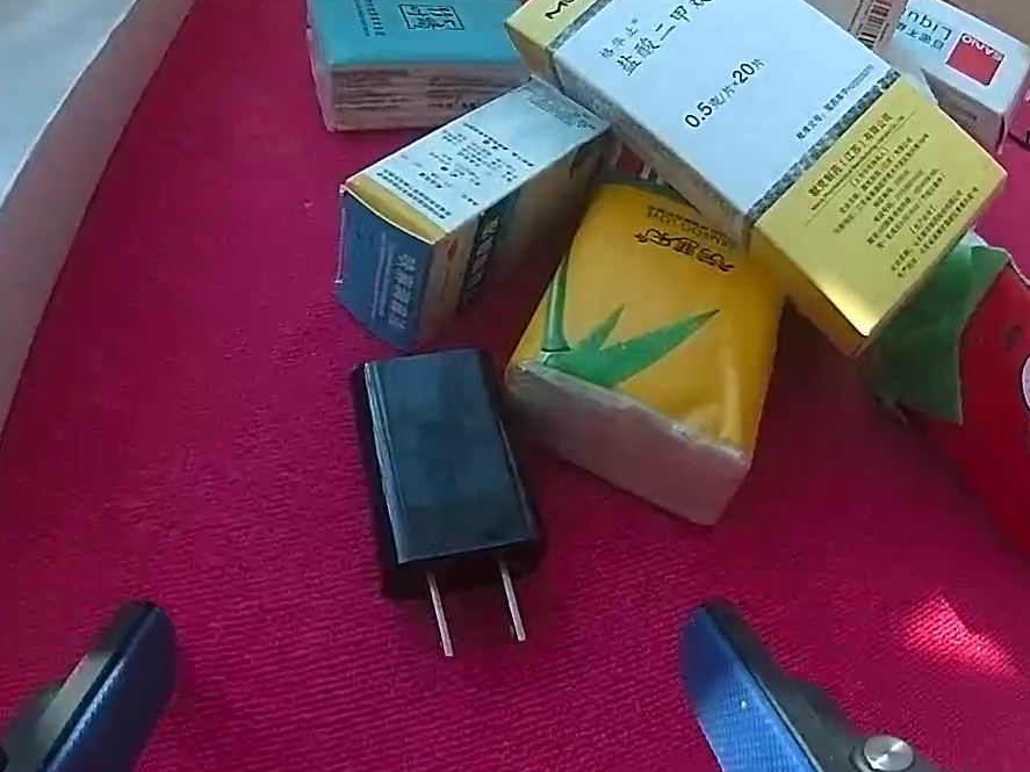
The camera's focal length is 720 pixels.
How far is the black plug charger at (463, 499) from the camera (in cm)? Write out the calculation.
Real size ≈ 2.7 cm
Endpoints: (374, 513), (527, 490)
Size in the image = sqrt((527 - 374)^2 + (513 - 490)^2) = 155 px
Distance from the camera = focal length * real size / size in the image = 720 * 2.7 / 155 = 12.5 cm
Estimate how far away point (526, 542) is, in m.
0.120
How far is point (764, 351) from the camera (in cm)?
13.8
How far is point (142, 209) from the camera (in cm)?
18.0
